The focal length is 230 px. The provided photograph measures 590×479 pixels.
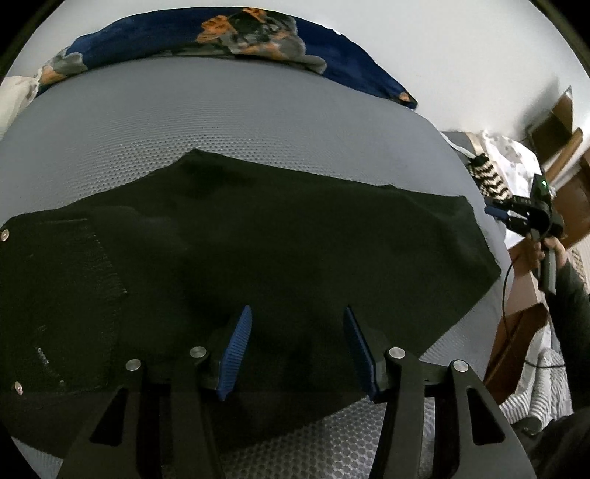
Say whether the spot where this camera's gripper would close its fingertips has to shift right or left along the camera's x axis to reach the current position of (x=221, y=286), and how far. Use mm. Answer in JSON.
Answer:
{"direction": "left", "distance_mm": 43}

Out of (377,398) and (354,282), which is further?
(354,282)

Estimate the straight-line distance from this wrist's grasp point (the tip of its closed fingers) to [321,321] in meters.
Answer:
0.022

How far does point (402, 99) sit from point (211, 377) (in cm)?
79.8

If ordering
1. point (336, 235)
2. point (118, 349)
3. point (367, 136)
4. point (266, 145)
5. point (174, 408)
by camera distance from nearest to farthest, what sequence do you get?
1. point (174, 408)
2. point (118, 349)
3. point (336, 235)
4. point (266, 145)
5. point (367, 136)

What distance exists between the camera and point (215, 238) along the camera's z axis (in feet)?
0.451

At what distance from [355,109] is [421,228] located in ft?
0.925

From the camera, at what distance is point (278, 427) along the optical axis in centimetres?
10.5

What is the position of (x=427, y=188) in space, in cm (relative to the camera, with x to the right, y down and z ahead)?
(20.7, -9.7, 30.5)

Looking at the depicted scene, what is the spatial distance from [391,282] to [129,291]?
0.638ft

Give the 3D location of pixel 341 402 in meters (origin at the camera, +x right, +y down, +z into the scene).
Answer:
(0.030, 0.099, 0.122)

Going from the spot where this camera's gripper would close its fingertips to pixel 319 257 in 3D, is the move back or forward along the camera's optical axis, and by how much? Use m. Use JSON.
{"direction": "forward", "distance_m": 0.030}

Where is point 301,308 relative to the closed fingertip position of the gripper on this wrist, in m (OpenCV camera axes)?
(0.004, 0.001, 0.009)

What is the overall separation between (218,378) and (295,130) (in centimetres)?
26.2

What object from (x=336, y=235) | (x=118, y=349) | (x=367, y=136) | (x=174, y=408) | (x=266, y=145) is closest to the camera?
(x=174, y=408)

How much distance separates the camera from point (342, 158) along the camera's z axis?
0.819 feet

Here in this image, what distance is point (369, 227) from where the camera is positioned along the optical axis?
0.193m

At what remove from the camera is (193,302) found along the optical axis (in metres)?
0.118

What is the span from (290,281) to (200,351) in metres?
0.078

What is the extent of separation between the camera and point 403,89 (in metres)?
0.529

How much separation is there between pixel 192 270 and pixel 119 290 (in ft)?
0.163

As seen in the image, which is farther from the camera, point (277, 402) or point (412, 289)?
point (412, 289)

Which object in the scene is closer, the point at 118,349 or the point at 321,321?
the point at 118,349

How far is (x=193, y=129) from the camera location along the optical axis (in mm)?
192

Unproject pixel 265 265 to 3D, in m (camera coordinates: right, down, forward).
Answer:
(-0.019, 0.009, 0.142)

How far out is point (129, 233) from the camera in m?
0.114

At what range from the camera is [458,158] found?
0.537m
